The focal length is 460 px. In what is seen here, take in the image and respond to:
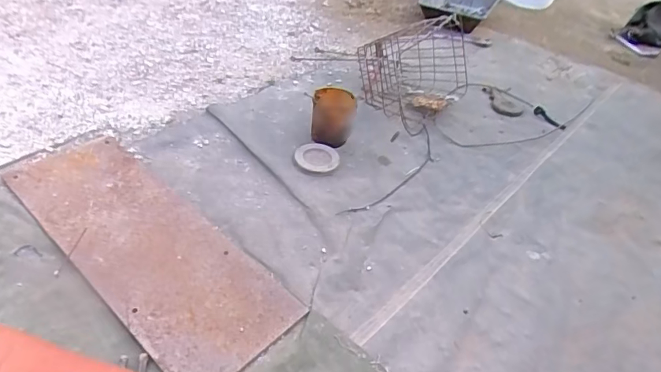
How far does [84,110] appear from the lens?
1.346 metres

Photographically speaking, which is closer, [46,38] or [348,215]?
[348,215]

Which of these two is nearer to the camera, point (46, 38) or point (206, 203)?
point (206, 203)

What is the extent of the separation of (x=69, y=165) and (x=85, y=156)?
0.048 meters

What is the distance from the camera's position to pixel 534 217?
112.4 centimetres

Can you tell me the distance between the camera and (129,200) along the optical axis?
3.426 ft

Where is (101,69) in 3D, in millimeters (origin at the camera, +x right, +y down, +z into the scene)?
(-781, -399, 1571)

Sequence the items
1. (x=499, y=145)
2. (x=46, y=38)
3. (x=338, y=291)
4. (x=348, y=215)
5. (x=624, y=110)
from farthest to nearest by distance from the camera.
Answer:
(x=46, y=38)
(x=624, y=110)
(x=499, y=145)
(x=348, y=215)
(x=338, y=291)

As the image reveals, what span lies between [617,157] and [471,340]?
837 millimetres

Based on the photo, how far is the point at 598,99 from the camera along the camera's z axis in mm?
1564

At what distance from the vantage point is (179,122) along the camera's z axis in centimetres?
134.9

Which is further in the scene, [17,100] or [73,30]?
[73,30]

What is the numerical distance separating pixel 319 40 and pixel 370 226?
0.935 meters

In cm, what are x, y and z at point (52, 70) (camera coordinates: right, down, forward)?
(-90.3, -37.7, 149.9)

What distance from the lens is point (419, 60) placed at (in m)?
1.406

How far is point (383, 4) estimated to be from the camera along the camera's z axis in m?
1.917

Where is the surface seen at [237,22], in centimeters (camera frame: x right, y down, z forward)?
(-40.8, -72.1, 203.0)

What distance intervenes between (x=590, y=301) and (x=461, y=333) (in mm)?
326

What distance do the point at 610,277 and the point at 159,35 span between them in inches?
68.40

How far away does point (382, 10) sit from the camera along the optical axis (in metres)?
1.846

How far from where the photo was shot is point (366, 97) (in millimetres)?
1395

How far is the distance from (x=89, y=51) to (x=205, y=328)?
128.3 centimetres

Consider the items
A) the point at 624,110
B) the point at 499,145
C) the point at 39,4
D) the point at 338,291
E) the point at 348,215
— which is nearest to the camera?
the point at 338,291
